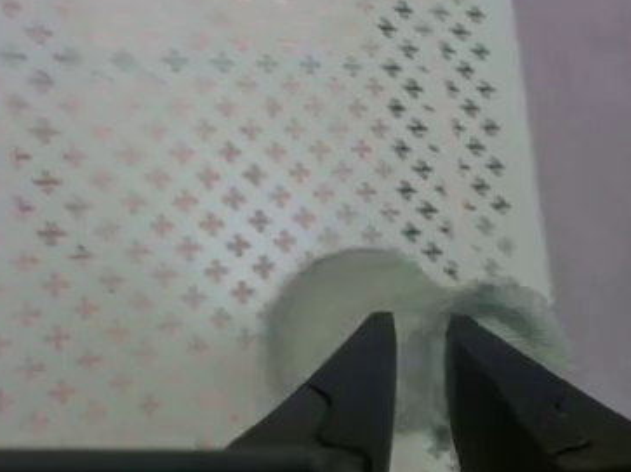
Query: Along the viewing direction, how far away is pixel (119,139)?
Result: 7.5 in.
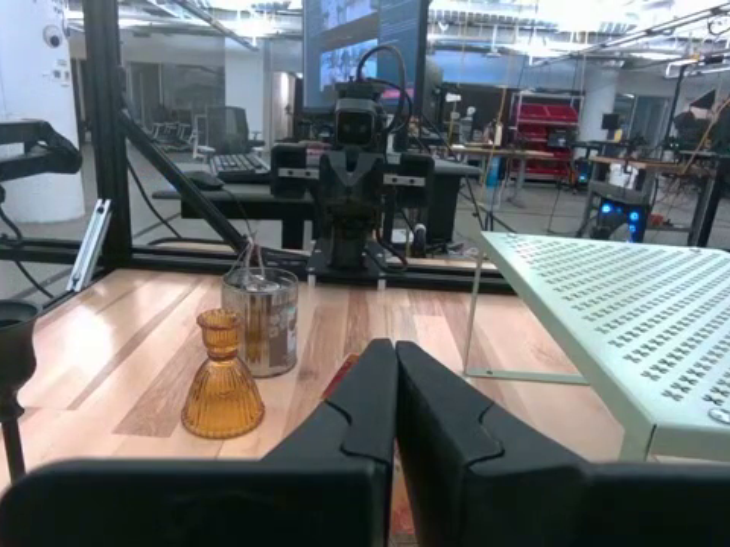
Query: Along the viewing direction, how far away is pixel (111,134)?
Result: 27.5 in.
